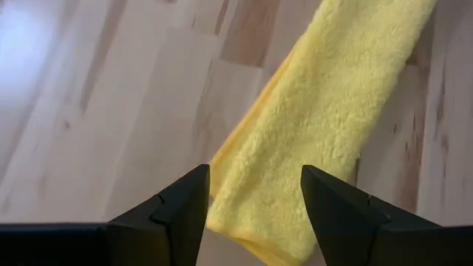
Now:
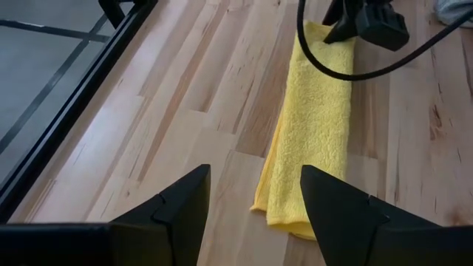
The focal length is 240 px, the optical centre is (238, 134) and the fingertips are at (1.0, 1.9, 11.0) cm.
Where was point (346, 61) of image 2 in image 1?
out of view
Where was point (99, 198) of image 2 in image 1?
[25, 132]
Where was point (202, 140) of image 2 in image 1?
[171, 45]
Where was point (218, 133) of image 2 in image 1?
[193, 33]
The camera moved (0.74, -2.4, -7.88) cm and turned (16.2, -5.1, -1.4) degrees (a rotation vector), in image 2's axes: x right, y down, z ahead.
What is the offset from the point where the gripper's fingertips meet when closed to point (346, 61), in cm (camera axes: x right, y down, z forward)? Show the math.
Same point in image 1: out of view, so can't triangulate
Depth: about 31.1 cm
Right of the camera: about 14.2 cm
Down from the camera: about -9.6 cm
Offset = (right, down, depth) - fingertips = (14.2, -9.6, 31.1) - (1.0, 1.9, 11.0) = (13.2, -11.5, 20.1) cm
Between the fingers? no
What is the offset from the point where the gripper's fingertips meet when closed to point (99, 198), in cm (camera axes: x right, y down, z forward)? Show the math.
Same point in image 1: (25, 132)
Lens distortion: small
Corrected for the turn = (25, 132) rotated by (-16.2, 5.1, 1.4) degrees = (54, 194)
Shift in x = 54 - 99 = -45 px
Pixels from centre = 54 - 238 = -184 px
Depth = (focal length * move right - pixels from centre * move ahead) / shift = (240 * 0.74 - (-184) * (-7.88)) / (-45) = (177.6 - 1449.92) / (-45) = -1272.32 / (-45) = 28.3 cm
Right of the camera: about -16.6 cm
Down from the camera: about 7.5 cm
Offset = (right, down, depth) - fingertips = (-16.6, 7.5, 28.3) - (1.0, 1.9, 11.0) = (-17.6, 5.6, 17.3) cm
Between the fingers? no
